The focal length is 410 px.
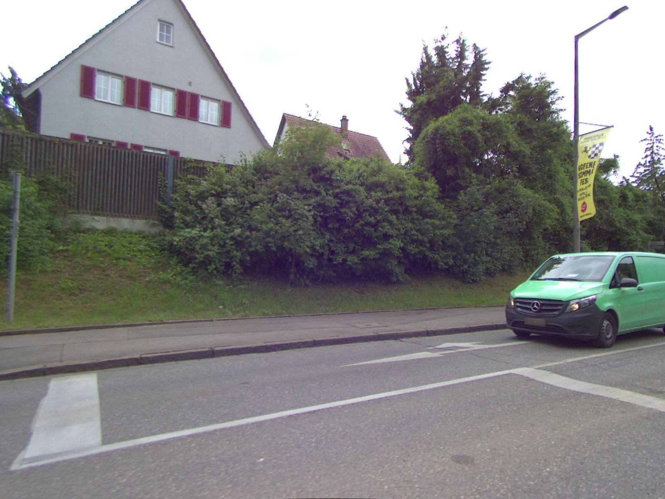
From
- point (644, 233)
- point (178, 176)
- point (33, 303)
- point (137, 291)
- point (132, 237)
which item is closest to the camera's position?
point (33, 303)

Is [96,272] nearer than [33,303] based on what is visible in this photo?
No

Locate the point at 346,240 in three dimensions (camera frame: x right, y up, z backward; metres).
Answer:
(0.44, 0.26, -12.46)

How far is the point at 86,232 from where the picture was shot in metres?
11.2

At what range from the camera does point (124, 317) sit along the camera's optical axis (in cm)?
837

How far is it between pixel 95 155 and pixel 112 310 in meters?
5.38

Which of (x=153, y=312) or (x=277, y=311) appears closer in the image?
(x=153, y=312)

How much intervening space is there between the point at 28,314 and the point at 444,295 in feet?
36.6

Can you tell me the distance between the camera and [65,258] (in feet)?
32.6

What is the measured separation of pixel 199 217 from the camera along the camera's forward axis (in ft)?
38.6

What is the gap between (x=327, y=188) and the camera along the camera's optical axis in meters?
12.5

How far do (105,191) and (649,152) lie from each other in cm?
3309

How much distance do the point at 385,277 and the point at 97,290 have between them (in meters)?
8.50

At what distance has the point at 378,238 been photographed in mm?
12527

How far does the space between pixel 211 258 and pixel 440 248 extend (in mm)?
8299

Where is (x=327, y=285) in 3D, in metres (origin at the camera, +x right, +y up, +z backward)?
(-0.15, -1.04, -12.41)

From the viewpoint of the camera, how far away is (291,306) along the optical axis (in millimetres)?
10492

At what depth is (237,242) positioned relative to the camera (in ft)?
38.3

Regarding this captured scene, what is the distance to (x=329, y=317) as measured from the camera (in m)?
9.63

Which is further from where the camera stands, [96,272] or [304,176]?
[304,176]

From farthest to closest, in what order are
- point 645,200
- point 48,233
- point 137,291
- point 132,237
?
point 645,200 > point 132,237 > point 48,233 > point 137,291

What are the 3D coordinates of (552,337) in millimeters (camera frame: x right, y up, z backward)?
(4450, -1707, -8243)

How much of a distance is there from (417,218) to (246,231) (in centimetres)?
605
